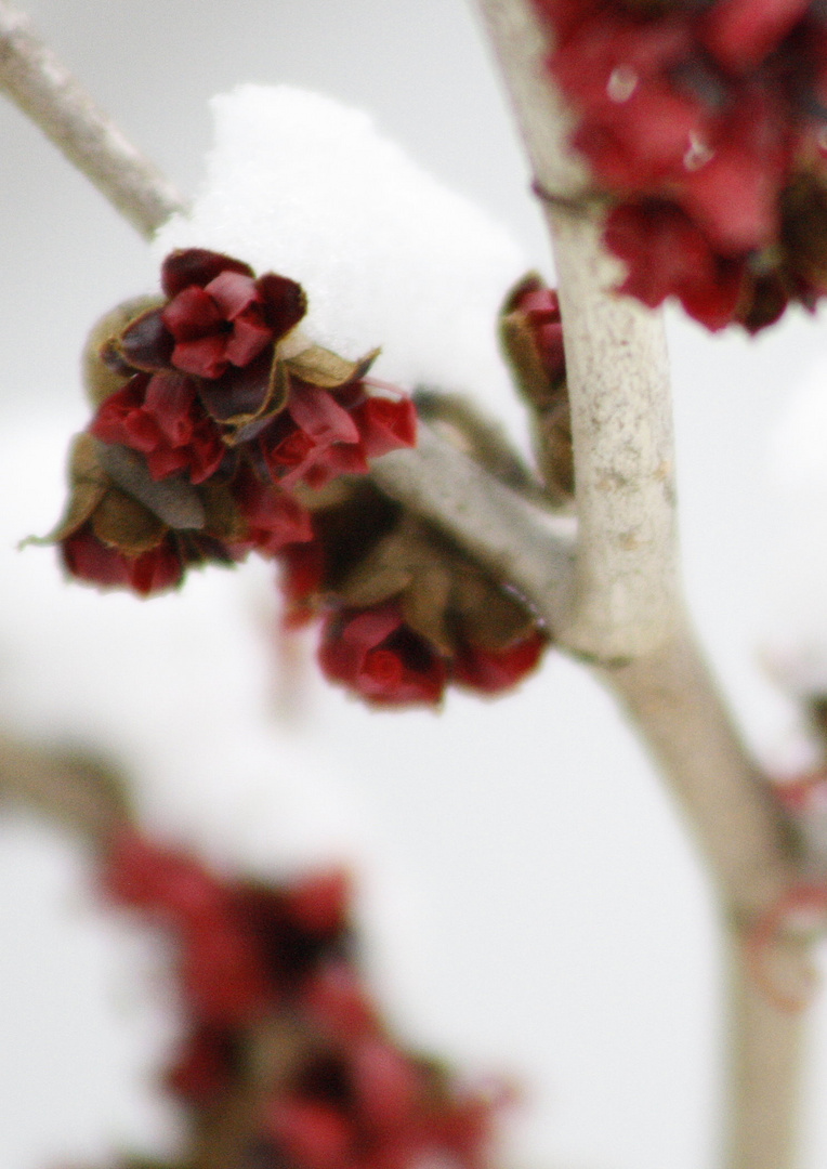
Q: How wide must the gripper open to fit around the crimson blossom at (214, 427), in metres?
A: roughly 0.02 metres
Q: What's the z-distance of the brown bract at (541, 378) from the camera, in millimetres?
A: Approximately 98 millimetres.
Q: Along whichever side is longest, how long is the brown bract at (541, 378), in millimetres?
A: About 14 millimetres, I think.
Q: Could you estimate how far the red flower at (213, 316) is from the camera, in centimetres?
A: It's 9 centimetres away.
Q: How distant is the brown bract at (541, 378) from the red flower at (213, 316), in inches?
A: Approximately 1 inch.
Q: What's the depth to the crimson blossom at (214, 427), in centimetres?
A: Looks like 9 centimetres.
